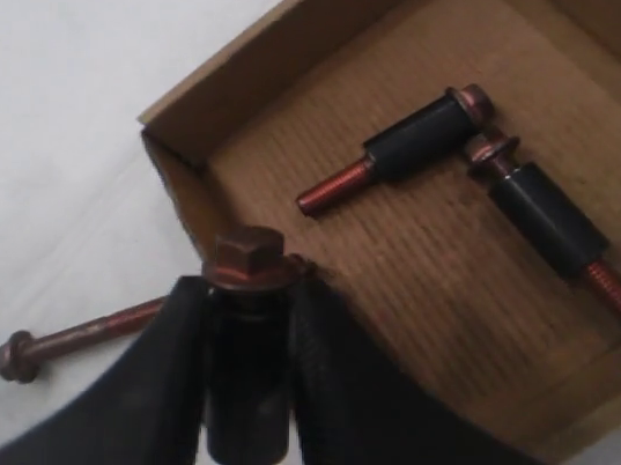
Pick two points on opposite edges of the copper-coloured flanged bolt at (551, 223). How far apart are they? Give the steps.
Physical span ≈ 1.8 cm
Edge pixels: (529, 243), (574, 204)
Span in the image = √((574 − 529)² + (243 − 204)²) = 60 px
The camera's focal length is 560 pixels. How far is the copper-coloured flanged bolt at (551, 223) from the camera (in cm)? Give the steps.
Distance = focal length × physical span / span in the image = 560 × 1.8 / 60 = 16.8 cm
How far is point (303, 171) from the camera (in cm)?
22.3
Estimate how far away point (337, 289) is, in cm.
20.5
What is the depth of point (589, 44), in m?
0.205
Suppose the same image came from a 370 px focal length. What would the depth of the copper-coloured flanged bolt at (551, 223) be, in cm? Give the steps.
Distance = focal length × physical span / span in the image = 370 × 1.8 / 60 = 11.1 cm
